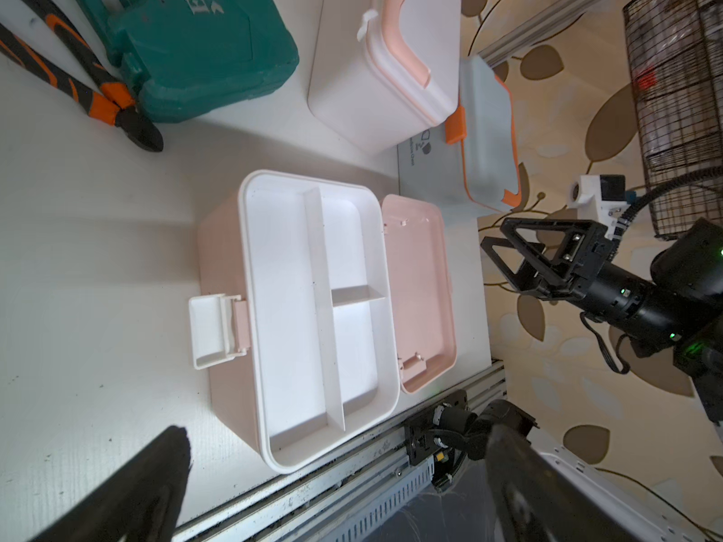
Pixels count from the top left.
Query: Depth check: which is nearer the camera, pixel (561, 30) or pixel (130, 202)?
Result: pixel (130, 202)
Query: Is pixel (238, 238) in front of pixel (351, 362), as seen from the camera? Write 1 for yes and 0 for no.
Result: 1
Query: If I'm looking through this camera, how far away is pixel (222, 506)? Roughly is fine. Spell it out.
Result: thirty-one centimetres
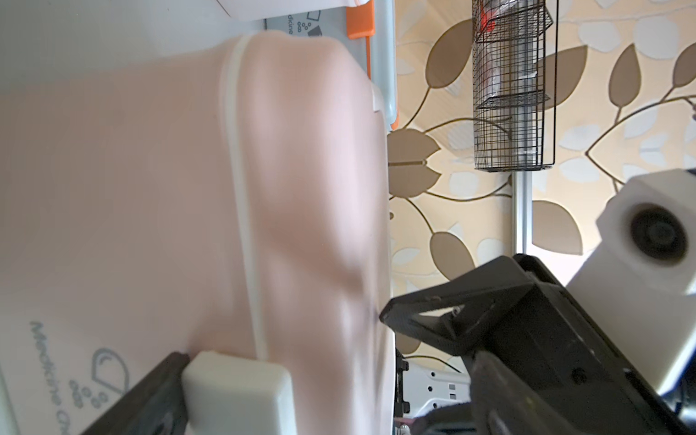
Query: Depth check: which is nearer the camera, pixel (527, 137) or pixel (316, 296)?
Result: pixel (316, 296)
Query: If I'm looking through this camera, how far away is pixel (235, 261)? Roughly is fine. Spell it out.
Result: eight centimetres
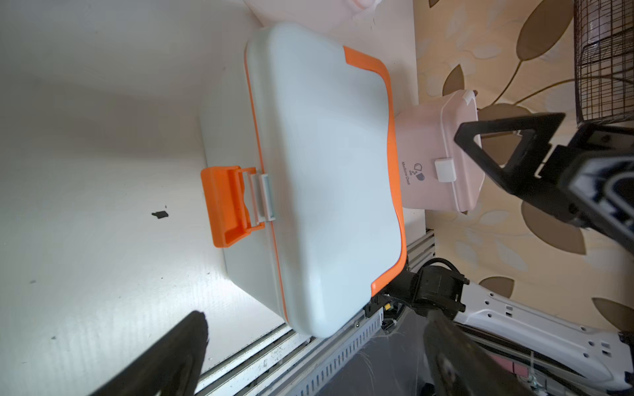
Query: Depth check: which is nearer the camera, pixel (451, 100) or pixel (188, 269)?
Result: pixel (188, 269)
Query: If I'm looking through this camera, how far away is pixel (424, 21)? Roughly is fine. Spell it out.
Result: sixty-eight centimetres
